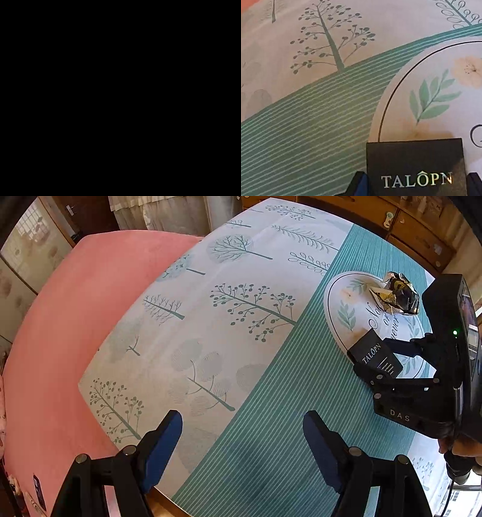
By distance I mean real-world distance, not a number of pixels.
Input: Next, the distance between the spot at pixel <359, 121> and the spot at pixel <427, 1>. A rough figure will do.
Output: Roughly 15 centimeters.
Input: In terms of distance from the camera, does the spot at pixel <427, 1> exceed the spot at pixel <256, 194>?
Output: Yes
Input: How far away from the viewer does the spot at pixel <359, 121> sit? A rough figure will do.
Output: Somewhere near 14 centimeters.
Input: How much distance lies between the spot at pixel <468, 66> and the spot at pixel <456, 29>, point to point? A rough figure will do.
Output: It's about 4 centimeters.
Input: What's the distance from my viewpoint to the spot at pixel <468, 66>? A rough figure will do.
Output: It's roughly 15 centimeters from the lens.
Input: Which is nearer to the camera, would you say: the spot at pixel <467, 117> or the spot at pixel <456, 29>?
Output: Pretty sure it's the spot at pixel <467, 117>.
Input: Give me the direct distance from the spot at pixel <312, 181> to the spot at pixel <467, 117>. A rough figure will do.
Output: ~12 centimeters
Input: What's the depth to the spot at pixel <312, 181>? A rough figure will do.
Output: Roughly 13 centimeters from the viewpoint.
